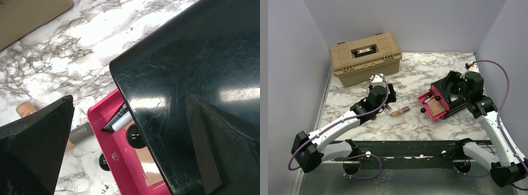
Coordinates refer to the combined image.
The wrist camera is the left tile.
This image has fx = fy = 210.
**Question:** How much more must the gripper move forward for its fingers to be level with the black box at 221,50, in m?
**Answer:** Something like 0.065 m.

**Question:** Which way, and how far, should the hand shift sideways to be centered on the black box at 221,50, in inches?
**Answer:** My estimate is 3.4 in to the right.

